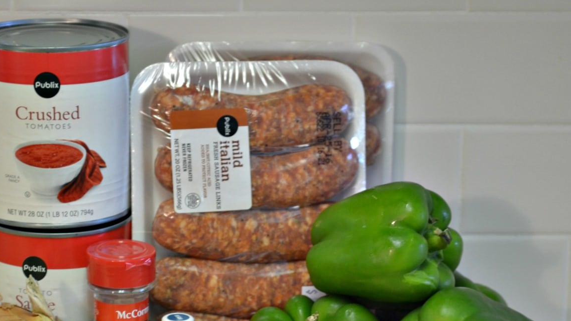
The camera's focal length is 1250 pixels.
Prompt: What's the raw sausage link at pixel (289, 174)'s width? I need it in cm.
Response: 3.4

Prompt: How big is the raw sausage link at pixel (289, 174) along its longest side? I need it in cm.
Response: 12.8

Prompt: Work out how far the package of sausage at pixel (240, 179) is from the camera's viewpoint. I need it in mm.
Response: 797

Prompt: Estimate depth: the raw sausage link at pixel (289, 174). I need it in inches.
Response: 31.3

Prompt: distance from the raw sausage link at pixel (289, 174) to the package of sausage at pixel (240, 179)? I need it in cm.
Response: 3.2

